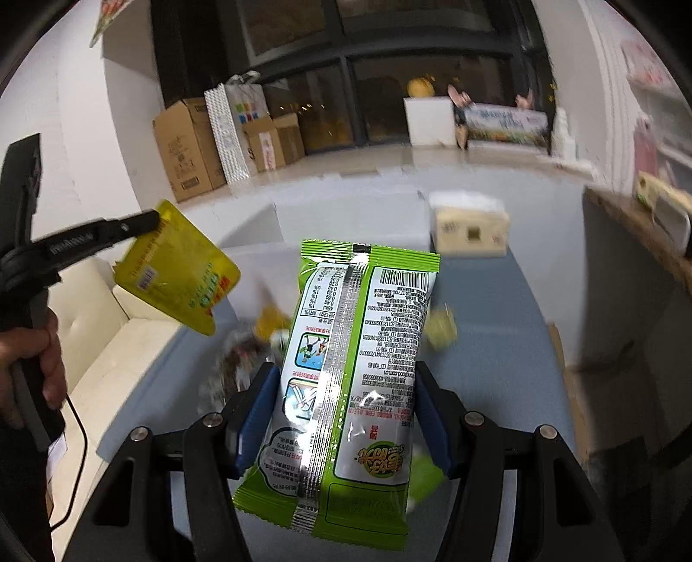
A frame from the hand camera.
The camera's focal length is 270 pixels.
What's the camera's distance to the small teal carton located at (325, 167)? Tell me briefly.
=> I can't tell, because I don't see any small teal carton.
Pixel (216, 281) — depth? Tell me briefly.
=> 25 centimeters or so.
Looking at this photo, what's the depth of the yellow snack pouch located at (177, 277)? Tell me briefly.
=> The camera is 21 centimeters from the yellow snack pouch located at (177, 277).
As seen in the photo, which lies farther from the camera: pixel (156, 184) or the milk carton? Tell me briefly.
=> I'd need a view that shows the milk carton, and this one doesn't.
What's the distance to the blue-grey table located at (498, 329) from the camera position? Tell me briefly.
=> Roughly 29 centimeters from the viewpoint.
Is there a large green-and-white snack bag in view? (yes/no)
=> yes
